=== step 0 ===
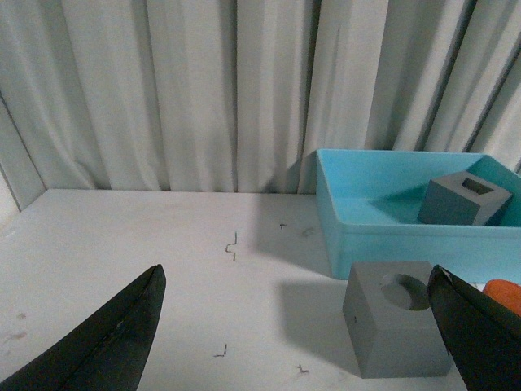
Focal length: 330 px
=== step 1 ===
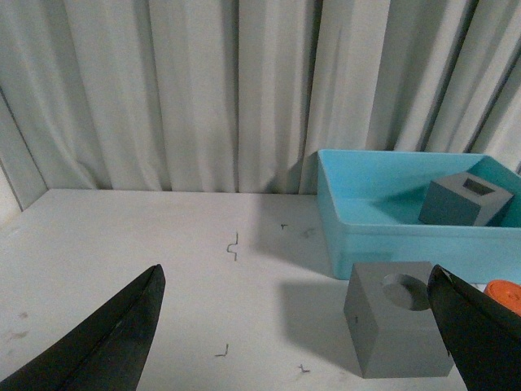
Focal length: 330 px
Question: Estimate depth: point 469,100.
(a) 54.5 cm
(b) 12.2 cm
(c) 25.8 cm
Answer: a

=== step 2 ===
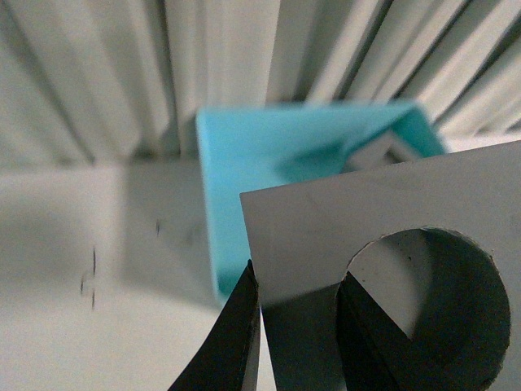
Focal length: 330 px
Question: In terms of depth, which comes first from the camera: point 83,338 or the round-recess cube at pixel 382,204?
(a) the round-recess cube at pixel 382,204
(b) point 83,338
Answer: a

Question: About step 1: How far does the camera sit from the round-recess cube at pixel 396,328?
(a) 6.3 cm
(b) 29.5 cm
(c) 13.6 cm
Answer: b

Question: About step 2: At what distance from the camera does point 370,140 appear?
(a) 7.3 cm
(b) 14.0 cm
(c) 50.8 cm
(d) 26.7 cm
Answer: c

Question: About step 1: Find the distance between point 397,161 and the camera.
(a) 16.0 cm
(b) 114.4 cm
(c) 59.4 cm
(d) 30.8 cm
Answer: c

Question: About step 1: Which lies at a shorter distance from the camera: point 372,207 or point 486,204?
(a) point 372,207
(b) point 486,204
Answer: b

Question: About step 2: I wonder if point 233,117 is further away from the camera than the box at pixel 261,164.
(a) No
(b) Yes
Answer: a

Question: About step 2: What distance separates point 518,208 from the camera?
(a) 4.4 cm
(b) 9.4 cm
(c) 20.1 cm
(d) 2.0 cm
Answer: b

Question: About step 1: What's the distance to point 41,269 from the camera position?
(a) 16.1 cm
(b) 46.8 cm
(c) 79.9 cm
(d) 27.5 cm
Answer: b

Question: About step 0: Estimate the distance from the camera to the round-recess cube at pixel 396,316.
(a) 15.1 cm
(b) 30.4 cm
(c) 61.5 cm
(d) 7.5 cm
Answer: b

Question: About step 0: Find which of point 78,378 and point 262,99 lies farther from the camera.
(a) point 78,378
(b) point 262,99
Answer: b

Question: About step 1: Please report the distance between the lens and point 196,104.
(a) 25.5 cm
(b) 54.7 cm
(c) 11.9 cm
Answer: b

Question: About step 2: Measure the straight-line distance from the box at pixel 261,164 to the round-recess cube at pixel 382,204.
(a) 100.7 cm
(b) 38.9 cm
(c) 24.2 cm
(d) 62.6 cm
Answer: b

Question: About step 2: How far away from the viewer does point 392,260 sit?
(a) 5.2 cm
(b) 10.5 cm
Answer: b

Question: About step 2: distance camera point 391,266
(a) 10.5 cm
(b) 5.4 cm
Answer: a

